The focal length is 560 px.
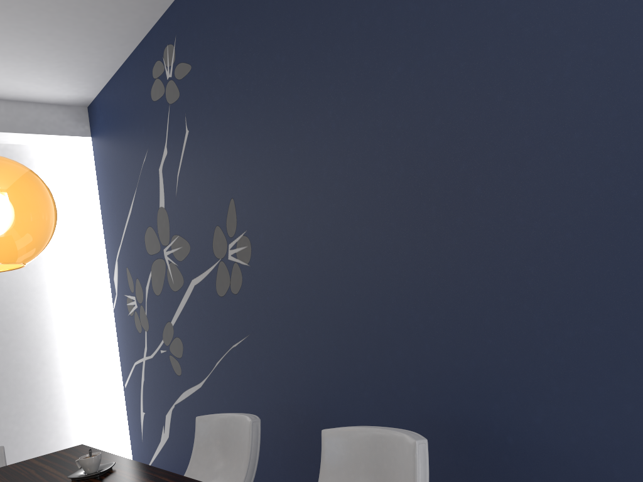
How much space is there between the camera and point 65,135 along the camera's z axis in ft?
17.0

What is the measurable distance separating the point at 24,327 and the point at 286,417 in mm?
3053

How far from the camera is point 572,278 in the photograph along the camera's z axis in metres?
1.82

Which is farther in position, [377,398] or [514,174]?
[377,398]

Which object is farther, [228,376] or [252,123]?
[228,376]

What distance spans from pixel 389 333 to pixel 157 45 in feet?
9.47

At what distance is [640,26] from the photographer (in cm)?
162

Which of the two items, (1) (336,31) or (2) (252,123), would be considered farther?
(2) (252,123)

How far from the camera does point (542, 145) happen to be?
1866mm

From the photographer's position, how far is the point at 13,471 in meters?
2.48

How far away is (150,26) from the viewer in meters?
4.12

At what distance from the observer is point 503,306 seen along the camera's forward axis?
6.62 feet

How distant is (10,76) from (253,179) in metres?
2.68

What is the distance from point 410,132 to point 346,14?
69cm

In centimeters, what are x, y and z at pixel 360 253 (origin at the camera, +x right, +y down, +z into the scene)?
(18, 6, 258)

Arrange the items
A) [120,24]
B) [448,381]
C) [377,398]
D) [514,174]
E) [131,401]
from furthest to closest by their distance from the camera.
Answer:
[131,401], [120,24], [377,398], [448,381], [514,174]

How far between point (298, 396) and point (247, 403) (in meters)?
0.56

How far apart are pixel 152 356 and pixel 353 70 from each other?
119 inches

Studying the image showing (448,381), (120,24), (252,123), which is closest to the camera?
(448,381)

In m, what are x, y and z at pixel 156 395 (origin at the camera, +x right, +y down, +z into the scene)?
(-1.33, 1.25, 4.51)

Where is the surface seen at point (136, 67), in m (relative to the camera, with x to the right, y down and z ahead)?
(-1.46, -1.37, 4.41)

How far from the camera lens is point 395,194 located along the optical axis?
94.0 inches

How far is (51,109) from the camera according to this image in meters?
5.15
